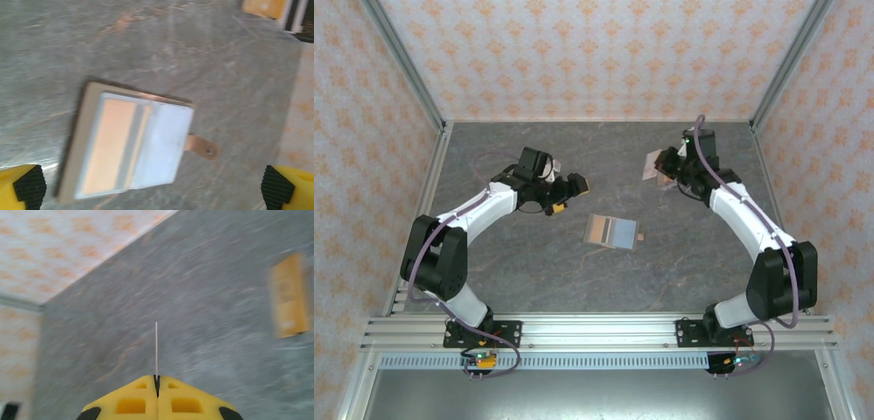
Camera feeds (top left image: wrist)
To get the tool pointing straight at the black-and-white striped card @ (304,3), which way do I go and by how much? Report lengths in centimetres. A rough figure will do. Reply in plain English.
Move 22cm to the right and 3cm up.
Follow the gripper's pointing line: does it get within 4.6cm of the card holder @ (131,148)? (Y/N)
N
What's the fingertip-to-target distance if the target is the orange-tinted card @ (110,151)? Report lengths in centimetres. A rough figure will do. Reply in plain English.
That's about 13cm.
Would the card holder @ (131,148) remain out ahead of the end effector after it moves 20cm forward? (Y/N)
N
